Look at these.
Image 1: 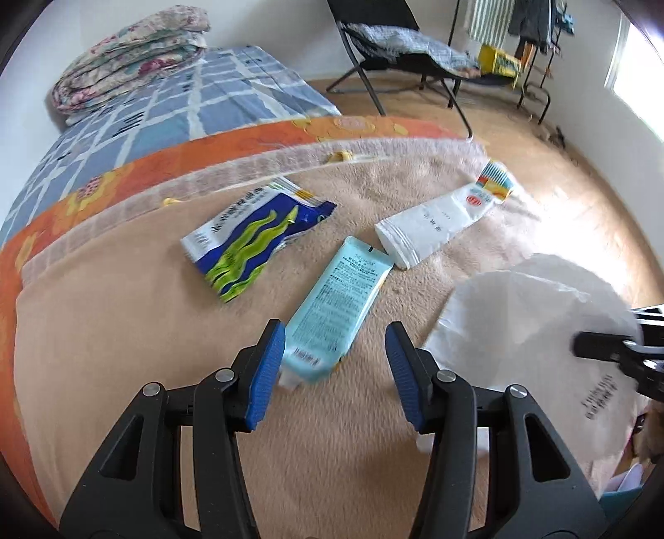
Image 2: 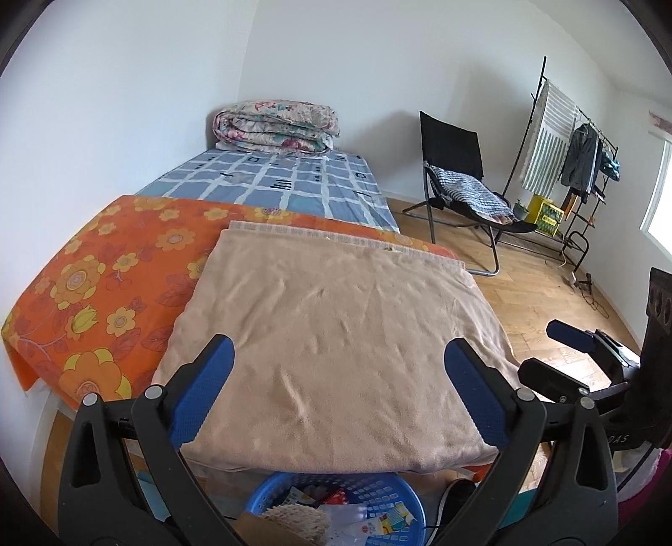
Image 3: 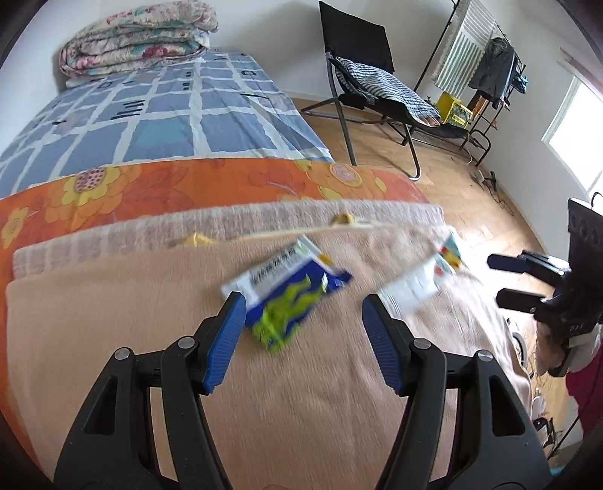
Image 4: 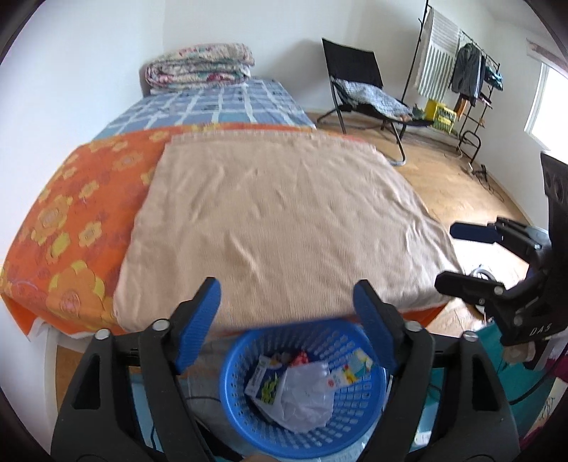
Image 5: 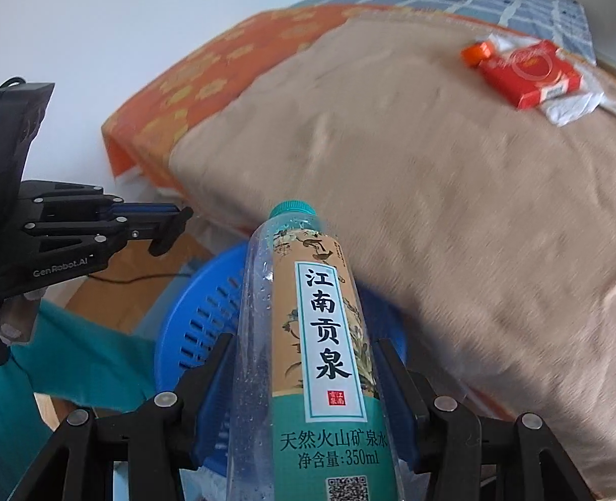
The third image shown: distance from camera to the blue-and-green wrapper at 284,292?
18 centimetres
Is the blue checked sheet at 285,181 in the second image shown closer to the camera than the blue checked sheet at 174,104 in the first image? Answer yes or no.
no
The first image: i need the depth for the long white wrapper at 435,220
19 centimetres
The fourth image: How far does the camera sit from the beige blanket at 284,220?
38 centimetres
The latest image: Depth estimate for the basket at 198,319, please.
35 centimetres
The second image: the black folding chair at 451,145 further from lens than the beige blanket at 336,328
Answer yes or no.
yes
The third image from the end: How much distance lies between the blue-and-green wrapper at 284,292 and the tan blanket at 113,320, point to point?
15 centimetres
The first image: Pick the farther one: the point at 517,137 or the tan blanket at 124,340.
the point at 517,137
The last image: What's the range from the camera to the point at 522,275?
19 centimetres
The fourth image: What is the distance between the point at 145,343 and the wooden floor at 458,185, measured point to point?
211 centimetres
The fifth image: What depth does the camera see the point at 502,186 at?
22 centimetres
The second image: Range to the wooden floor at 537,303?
128 centimetres
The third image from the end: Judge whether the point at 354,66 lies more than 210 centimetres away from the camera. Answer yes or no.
no
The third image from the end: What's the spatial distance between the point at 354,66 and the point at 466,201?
113 centimetres
